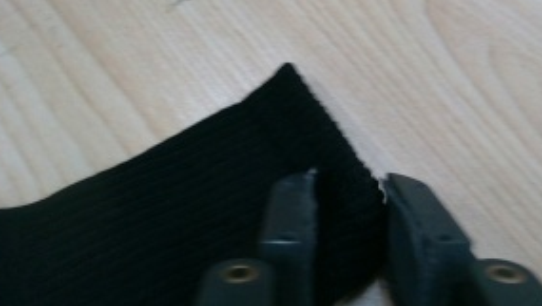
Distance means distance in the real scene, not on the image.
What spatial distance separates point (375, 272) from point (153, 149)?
66 millimetres

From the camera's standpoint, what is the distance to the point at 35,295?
3.57 inches

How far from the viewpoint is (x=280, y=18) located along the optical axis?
15.4cm

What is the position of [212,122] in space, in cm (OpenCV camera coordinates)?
(-1.6, -0.8, 12.0)

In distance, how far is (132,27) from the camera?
0.530 ft

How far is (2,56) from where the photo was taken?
163 millimetres

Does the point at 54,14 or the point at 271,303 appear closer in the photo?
the point at 271,303

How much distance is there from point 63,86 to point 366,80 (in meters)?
0.10

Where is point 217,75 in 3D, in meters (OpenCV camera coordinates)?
(-0.017, -0.026, 0.145)

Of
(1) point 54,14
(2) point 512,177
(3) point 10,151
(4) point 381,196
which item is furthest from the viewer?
(1) point 54,14

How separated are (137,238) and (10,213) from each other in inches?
1.32

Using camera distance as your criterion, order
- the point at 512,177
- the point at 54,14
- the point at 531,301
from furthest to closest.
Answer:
the point at 54,14 → the point at 512,177 → the point at 531,301

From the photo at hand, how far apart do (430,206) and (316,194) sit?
25 millimetres

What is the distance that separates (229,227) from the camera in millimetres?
93

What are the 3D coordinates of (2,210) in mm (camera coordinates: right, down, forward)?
(-67, 15, 109)

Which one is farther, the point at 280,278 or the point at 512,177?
the point at 512,177

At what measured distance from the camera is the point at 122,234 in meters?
0.10

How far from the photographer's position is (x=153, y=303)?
86mm

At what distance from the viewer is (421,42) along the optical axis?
5.47 inches

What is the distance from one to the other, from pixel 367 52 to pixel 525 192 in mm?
67

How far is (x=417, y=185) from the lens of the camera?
8.6 centimetres

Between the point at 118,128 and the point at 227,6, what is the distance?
0.06 m
